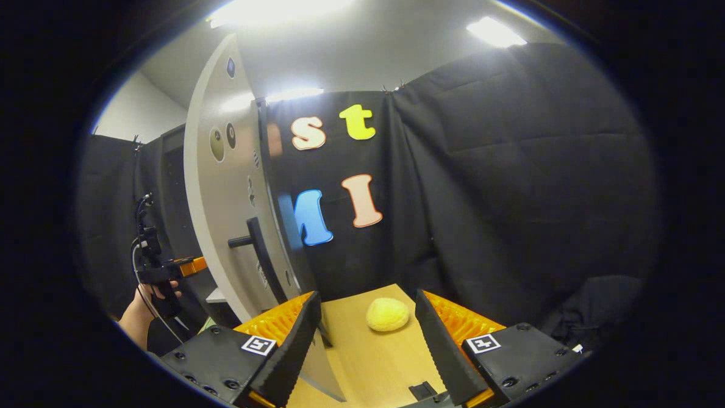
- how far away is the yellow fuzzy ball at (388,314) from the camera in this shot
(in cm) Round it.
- 60 centimetres
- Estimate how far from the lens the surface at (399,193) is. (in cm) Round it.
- 107 centimetres
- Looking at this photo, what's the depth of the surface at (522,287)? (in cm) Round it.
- 56 centimetres
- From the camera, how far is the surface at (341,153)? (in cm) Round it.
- 103 centimetres
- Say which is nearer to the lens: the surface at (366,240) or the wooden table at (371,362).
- the wooden table at (371,362)
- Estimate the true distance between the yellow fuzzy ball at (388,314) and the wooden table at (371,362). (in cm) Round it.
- 22 centimetres
